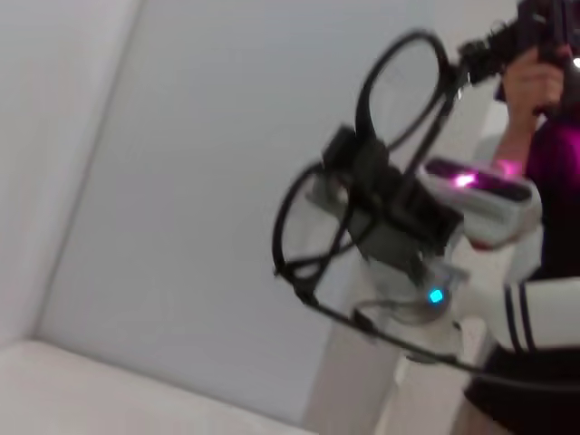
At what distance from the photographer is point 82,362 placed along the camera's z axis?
0.693m

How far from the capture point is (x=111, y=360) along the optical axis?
71.9cm

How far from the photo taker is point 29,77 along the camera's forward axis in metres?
0.532

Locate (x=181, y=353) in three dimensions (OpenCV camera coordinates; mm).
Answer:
(-134, 176, 729)

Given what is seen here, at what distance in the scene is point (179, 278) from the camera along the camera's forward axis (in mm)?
719

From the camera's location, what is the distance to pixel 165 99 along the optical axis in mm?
700

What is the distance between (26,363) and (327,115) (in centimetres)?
46.2

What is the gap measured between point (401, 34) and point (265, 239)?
1.006ft

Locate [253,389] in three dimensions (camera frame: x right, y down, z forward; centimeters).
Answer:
(-4.0, 22.3, 73.0)

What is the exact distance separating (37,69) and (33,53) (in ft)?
0.066

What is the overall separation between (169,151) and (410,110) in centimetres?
31.2

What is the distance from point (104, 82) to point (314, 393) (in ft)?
1.607

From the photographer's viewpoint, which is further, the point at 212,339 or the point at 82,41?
the point at 212,339

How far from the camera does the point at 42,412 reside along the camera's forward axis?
1.789ft

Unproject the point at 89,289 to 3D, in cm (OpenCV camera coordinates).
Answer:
(-25.4, 9.1, 72.5)

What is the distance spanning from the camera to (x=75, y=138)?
2.229ft

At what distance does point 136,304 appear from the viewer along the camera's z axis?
0.725m

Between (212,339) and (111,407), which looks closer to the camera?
(111,407)

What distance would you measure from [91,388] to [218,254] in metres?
0.214

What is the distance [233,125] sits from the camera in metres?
0.698
